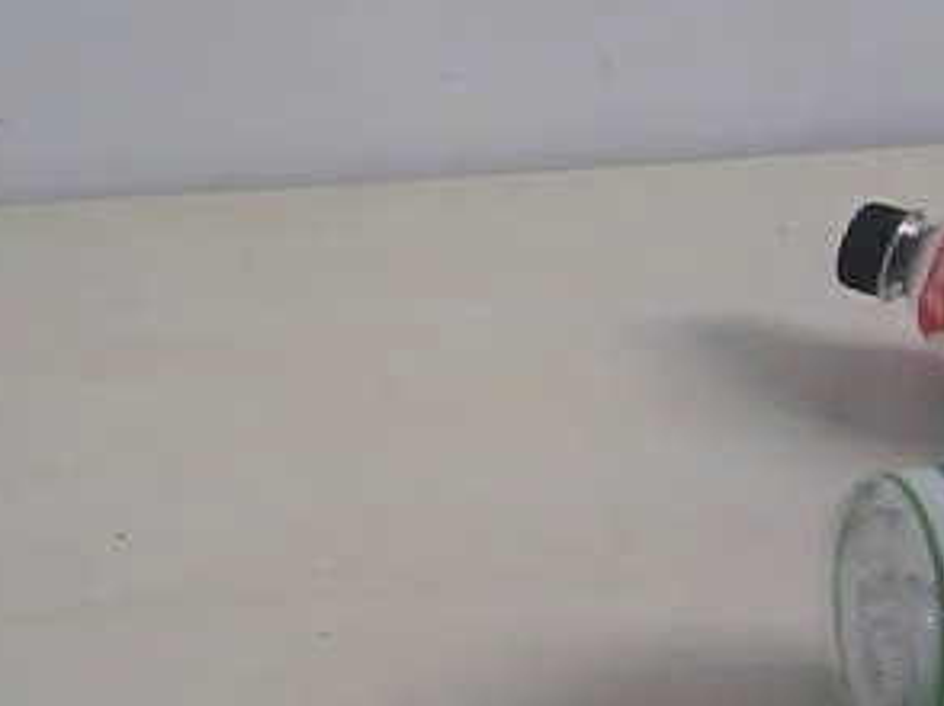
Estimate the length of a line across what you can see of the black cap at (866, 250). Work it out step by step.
Physical size ≈ 3.0 cm
Edge pixels: (851, 286), (887, 204)
Size in pixels = √((887 − 851)² + (286 − 204)²) = 90 px
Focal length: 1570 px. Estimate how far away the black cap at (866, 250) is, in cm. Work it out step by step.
Distance from the camera = focal length × physical size ÷ size in pixels = 1570 × 3.0 ÷ 90 = 52.3 cm
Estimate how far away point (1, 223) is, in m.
0.64
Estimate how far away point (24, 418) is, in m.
0.51
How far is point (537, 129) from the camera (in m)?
0.68
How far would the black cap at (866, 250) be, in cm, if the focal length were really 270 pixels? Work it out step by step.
Distance from the camera = focal length × physical size ÷ size in pixels = 270 × 3.0 ÷ 90 = 9.0 cm
